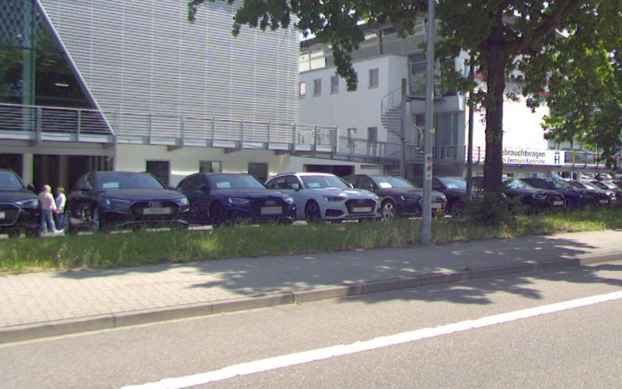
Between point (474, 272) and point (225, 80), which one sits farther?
point (225, 80)

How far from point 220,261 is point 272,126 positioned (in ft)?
75.6

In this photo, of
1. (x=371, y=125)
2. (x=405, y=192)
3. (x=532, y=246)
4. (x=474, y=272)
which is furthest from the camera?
(x=371, y=125)

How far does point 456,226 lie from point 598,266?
4.11 metres

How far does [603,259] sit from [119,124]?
73.4 ft

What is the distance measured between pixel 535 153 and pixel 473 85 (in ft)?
93.8

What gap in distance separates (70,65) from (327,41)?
1526 centimetres

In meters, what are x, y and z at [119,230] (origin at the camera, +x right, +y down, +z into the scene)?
(-3.09, 0.55, 10.75)

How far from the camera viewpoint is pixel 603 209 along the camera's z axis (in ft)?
59.8

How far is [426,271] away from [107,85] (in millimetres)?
22274

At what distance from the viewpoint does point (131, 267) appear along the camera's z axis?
28.8 ft

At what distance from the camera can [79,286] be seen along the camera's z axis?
7.64 meters

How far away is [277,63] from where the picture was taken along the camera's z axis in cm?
3183

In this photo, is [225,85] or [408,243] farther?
[225,85]

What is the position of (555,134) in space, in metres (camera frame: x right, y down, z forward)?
(9.54, -2.25, 23.39)

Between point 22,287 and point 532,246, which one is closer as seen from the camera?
point 22,287

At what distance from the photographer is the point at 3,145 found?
2627 centimetres

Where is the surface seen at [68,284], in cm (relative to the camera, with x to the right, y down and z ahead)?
(-278, 100, 772)

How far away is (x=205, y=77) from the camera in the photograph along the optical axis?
98.5 feet

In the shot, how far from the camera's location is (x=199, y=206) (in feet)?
49.7

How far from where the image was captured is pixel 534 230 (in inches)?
534

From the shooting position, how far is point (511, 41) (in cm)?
1410

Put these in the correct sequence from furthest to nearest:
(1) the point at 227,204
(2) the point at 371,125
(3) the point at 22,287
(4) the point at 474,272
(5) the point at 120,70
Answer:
(2) the point at 371,125
(5) the point at 120,70
(1) the point at 227,204
(4) the point at 474,272
(3) the point at 22,287
